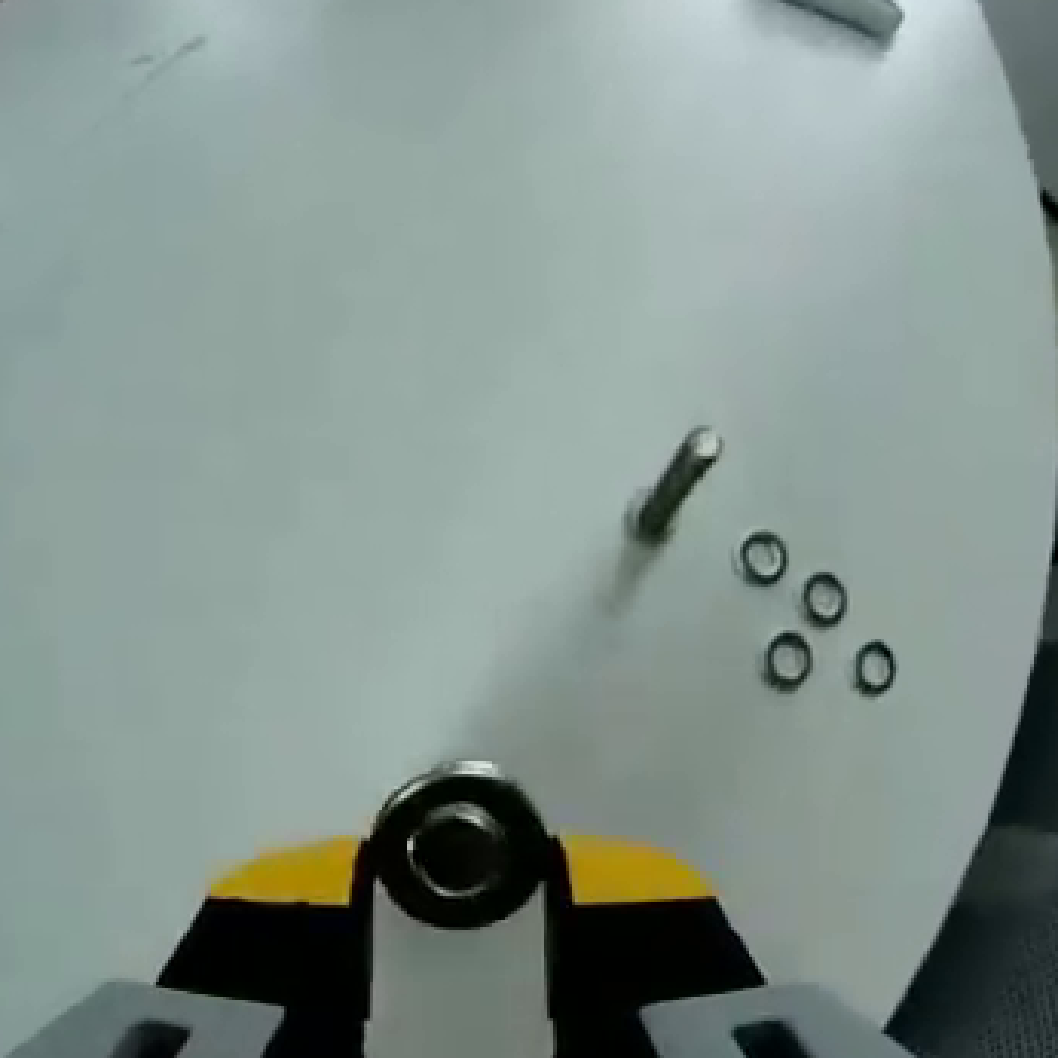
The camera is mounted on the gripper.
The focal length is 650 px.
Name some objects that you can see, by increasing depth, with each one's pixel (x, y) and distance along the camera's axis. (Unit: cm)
1. small metal ring: [876, 665], 18.7 cm
2. small metal ring: [787, 658], 19.0 cm
3. metal bolt: [652, 518], 19.3 cm
4. small metal ring: [824, 597], 19.5 cm
5. small metal ring: [762, 554], 20.1 cm

